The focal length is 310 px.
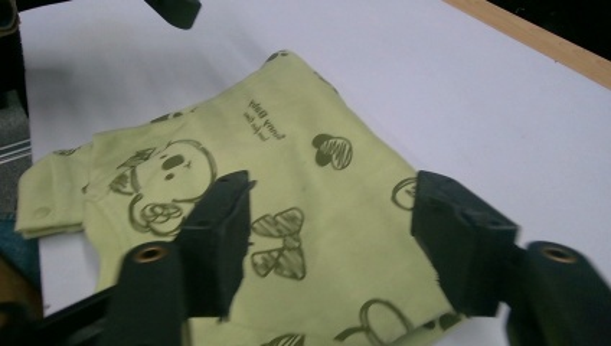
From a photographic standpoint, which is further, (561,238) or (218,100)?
(218,100)

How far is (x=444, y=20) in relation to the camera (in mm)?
393

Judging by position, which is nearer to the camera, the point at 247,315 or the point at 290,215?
the point at 247,315

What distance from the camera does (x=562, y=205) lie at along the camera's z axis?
0.23 meters

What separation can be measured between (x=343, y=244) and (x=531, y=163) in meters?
0.17

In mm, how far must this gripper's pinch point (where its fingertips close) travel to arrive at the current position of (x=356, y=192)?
119

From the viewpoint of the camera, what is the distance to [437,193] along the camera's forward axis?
3.41 inches

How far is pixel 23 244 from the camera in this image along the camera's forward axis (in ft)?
0.95

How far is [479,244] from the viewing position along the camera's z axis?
0.229 ft

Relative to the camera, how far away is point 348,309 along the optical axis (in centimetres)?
17.7

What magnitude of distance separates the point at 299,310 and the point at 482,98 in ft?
0.85

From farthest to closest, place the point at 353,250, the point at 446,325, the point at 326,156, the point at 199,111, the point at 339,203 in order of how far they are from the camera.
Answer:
the point at 199,111, the point at 326,156, the point at 339,203, the point at 353,250, the point at 446,325

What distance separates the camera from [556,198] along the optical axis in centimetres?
22.8

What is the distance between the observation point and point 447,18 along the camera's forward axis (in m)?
0.40

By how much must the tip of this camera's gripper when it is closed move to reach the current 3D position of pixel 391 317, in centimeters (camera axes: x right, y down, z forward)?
(3.9, 7.4, 6.2)

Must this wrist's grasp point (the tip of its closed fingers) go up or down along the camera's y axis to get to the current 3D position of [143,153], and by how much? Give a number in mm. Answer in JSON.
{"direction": "up", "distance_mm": 22}

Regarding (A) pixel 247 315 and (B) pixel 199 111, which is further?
(B) pixel 199 111

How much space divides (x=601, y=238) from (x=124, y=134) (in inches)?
14.19

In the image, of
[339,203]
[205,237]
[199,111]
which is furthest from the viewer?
[199,111]

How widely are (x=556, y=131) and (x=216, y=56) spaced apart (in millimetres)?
334

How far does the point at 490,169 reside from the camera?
244 millimetres

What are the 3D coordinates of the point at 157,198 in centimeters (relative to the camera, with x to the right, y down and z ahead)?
(-10.3, 1.8, 21.9)

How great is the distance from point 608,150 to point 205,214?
33.6 cm

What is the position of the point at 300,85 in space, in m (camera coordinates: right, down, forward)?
(-0.004, -0.079, 0.284)

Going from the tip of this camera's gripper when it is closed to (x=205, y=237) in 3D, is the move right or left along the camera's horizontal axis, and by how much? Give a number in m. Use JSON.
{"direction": "left", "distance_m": 0.030}

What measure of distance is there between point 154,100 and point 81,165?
8.7 cm

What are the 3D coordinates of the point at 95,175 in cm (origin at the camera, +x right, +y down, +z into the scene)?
(-15.5, 0.2, 23.1)
